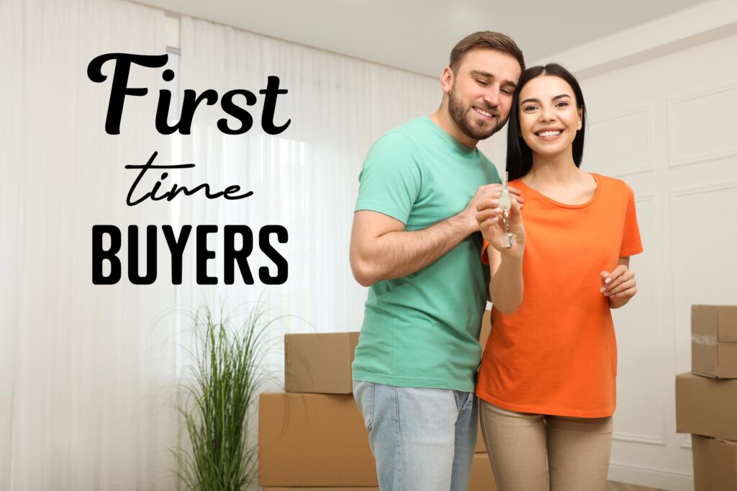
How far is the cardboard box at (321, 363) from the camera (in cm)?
295.9
